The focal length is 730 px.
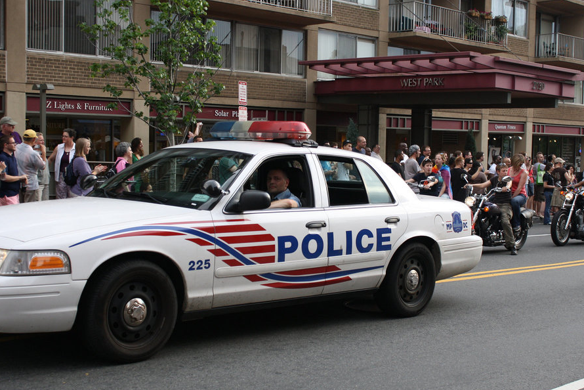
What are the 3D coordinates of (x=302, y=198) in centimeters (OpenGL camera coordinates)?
(9, -3, -657)

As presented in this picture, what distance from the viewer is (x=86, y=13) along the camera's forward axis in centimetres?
1996

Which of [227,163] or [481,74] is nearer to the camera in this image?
[227,163]

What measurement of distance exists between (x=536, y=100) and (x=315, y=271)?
72.1ft

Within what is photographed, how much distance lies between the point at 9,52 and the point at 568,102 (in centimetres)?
2968

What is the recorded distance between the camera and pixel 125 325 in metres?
5.27

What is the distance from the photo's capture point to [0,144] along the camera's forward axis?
10.3 metres

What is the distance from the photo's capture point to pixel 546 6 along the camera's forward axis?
36.6 metres

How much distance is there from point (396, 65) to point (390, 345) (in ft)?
56.2

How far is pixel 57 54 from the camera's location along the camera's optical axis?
1952cm

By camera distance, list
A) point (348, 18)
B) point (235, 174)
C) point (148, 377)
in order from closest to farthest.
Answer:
point (148, 377) → point (235, 174) → point (348, 18)

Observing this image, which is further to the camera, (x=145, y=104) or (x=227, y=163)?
(x=145, y=104)

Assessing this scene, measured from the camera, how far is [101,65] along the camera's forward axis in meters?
16.1

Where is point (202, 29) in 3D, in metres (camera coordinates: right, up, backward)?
(-1.99, 3.66, -16.21)

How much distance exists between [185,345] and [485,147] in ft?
96.1

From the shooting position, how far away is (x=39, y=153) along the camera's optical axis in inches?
446

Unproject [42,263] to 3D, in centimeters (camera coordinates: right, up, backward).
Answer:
(-167, -46, -487)

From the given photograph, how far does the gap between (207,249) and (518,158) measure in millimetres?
9660

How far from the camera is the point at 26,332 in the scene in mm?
4879

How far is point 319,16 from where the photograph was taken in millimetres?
24223

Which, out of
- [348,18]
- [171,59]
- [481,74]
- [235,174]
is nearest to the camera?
[235,174]

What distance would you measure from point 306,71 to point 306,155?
19.5 meters

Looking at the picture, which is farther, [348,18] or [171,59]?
[348,18]
